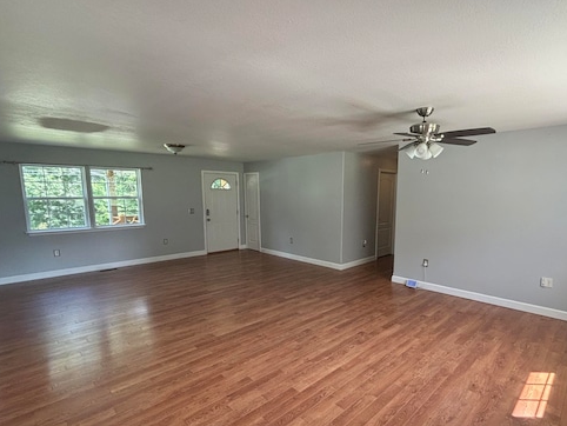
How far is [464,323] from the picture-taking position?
3.22 m

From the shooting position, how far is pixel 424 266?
4491 mm

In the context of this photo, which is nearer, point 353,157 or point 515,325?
point 515,325

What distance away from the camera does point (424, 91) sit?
7.59 feet

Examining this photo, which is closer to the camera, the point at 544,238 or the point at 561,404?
the point at 561,404

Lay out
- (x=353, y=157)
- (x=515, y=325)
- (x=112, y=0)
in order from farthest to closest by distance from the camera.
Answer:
1. (x=353, y=157)
2. (x=515, y=325)
3. (x=112, y=0)

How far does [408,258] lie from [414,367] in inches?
99.7

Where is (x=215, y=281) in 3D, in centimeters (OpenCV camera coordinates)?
(-115, 125, 533)

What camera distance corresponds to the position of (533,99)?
2.40 m

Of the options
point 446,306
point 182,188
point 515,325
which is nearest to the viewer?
point 515,325

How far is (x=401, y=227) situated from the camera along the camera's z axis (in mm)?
4772

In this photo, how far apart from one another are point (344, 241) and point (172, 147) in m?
3.47

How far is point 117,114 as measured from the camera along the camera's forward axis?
3407 mm

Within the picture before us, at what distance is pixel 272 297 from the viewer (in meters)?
4.44

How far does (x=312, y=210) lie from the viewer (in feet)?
20.9

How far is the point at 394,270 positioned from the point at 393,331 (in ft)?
6.21

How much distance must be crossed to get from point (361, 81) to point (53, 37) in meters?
1.82

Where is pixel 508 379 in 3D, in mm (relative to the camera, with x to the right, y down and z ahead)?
(1904, 1404, 2172)

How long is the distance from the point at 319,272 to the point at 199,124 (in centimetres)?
343

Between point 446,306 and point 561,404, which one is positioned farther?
point 446,306

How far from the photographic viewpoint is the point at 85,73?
90.4 inches

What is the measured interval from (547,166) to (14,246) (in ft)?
26.8

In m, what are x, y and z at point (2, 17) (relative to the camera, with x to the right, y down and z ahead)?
(-1.27, -0.89, 1.62)
